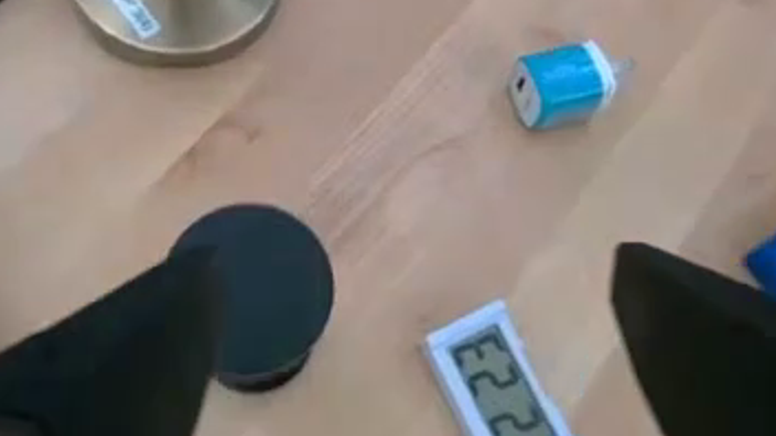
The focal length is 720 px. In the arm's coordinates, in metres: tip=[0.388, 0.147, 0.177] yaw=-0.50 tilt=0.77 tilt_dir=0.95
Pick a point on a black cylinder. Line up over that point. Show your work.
Black cylinder: at (252, 298)
Going straight down, the gripper lands at: (321, 378)
Gap right in the picture ~ -0.025 m
Gap up in the picture ~ 0.011 m
Picture right, in the arm's axes = (cos(yaw), sin(yaw)) = (cos(-0.50), sin(-0.50)) = (0.878, -0.479)
Picture up, in the arm's axes = (-sin(yaw), cos(yaw)) = (0.479, 0.878)
Move = gap right * picture right + gap up * picture up = -0.025 * (0.878, -0.479) + 0.011 * (0.479, 0.878) = (-0.017, 0.022) m
Target = tip + move = (0.388, 0.147) + (-0.017, 0.022) = (0.371, 0.169) m
Length of the move = sqrt((-0.017)**2 + 0.022**2) = 0.028 m
Already lined up (within 0.02 m)? 0.028 >= 0.02, so no
